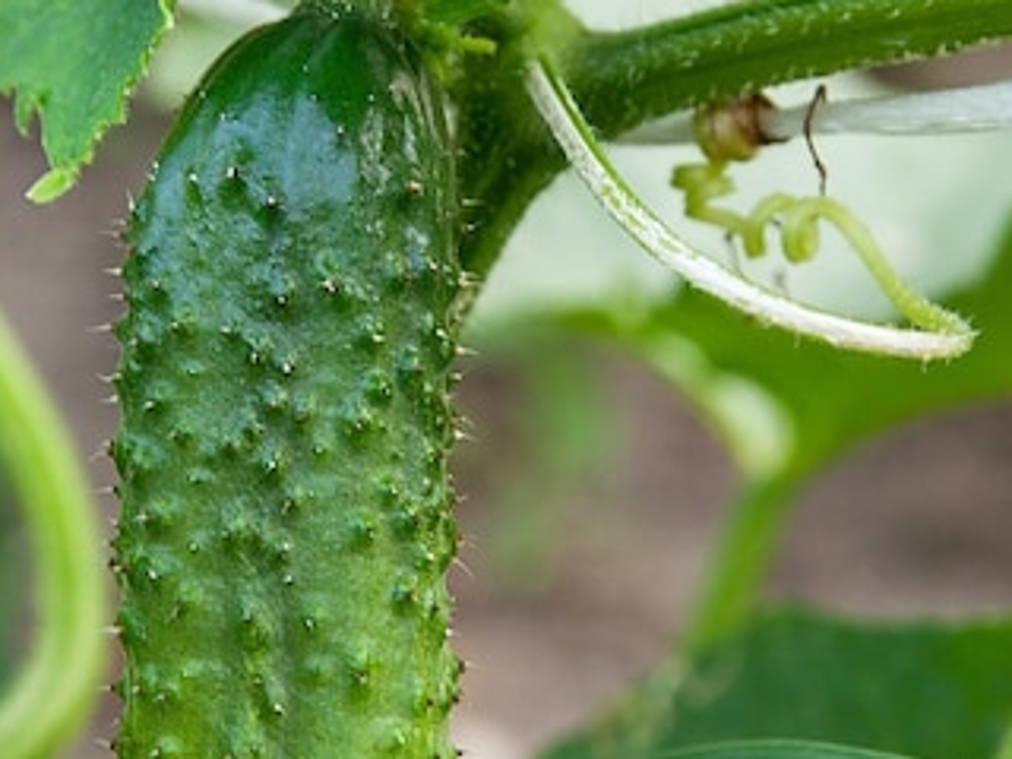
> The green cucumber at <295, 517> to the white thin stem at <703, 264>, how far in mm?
49
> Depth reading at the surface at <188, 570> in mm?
381
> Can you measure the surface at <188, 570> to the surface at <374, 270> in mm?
36
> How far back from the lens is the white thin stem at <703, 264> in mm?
389
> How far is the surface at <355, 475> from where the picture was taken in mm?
381
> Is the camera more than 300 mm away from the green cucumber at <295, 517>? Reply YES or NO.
YES
